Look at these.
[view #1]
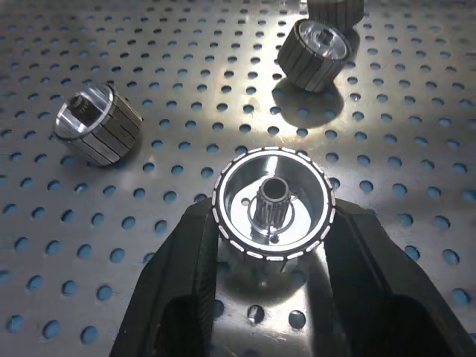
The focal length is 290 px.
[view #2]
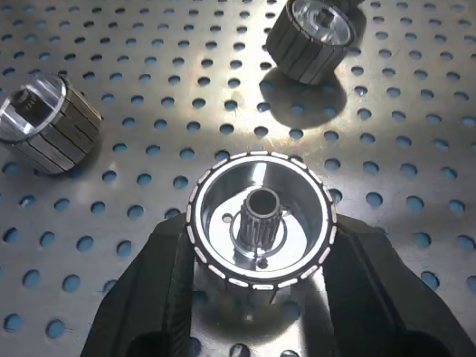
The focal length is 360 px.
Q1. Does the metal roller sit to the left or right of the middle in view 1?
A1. left

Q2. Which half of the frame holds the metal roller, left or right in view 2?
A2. left

